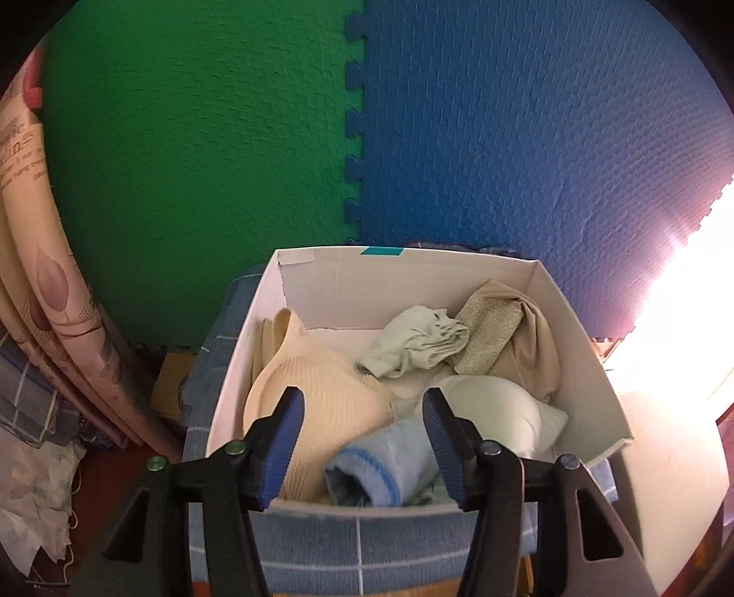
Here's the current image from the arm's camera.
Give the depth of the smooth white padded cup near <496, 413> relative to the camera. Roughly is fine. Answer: 17 centimeters
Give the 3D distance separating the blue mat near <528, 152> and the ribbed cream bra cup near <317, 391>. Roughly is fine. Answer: 44 centimeters
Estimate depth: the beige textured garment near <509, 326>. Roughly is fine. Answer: 24 centimeters
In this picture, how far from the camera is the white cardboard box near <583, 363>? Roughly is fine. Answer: 19 centimeters
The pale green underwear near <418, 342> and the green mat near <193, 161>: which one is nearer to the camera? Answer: The pale green underwear
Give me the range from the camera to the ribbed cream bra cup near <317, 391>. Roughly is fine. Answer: 19 centimeters
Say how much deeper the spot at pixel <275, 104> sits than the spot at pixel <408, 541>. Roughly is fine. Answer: 12 centimeters
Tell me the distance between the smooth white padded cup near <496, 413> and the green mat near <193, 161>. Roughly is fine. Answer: 50 centimeters
